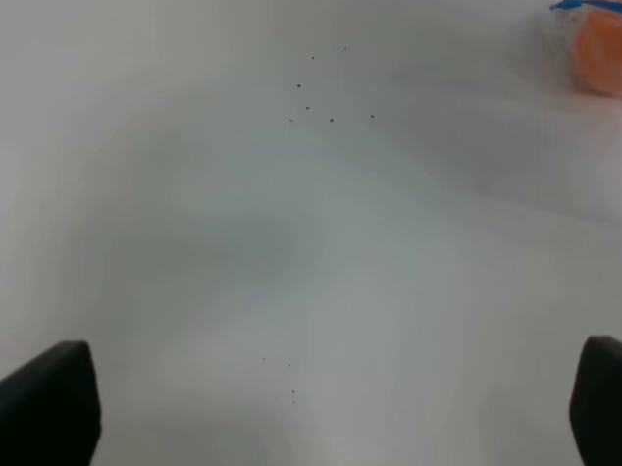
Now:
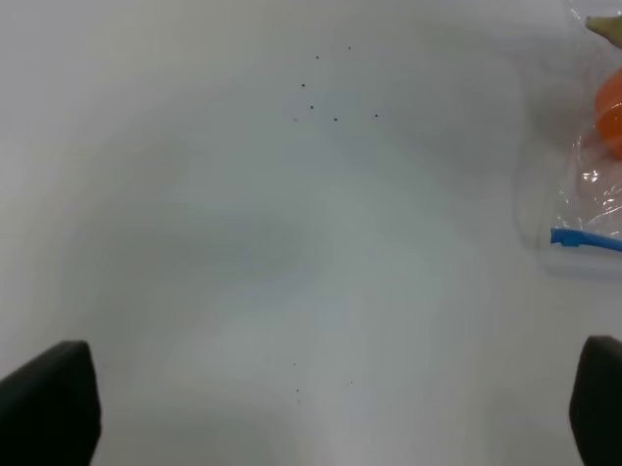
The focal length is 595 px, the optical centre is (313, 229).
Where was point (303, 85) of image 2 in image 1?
[298, 86]
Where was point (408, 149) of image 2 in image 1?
[402, 150]
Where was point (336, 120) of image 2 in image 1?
[331, 120]
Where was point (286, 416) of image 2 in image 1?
[281, 417]
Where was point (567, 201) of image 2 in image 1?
[560, 202]
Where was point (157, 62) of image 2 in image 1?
[151, 63]
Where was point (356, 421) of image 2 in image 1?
[350, 421]
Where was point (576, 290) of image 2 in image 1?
[569, 291]
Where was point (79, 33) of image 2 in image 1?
[74, 35]
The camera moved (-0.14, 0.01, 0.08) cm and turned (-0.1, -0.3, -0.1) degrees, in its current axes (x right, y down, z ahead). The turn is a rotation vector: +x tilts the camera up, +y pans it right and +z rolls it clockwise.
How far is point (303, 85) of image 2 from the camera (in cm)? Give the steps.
Same point in image 1: (298, 86)
Lens distortion: small
With the camera's turn undone = (298, 86) rotated by (0.1, 0.3, 0.1) degrees = (301, 85)
Shift in x = 301 − 303 = -2 px, too small to triangulate
Depth by eye ≈ 49.9 cm
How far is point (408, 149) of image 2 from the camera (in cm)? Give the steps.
Same point in image 1: (402, 150)
Lens distortion: small
With the camera's turn undone = (402, 150) rotated by (0.1, 0.3, 0.1) degrees = (405, 149)
Shift in x = 405 − 408 = -3 px, too small to triangulate
Depth by eye ≈ 46.0 cm
